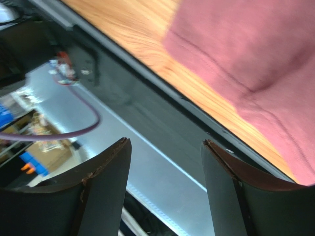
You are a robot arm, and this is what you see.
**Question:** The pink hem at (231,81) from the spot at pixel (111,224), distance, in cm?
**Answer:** 13.7 cm

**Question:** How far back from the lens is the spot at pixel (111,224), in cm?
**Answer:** 10.3 cm

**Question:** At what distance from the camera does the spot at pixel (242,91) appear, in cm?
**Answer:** 17.4 cm

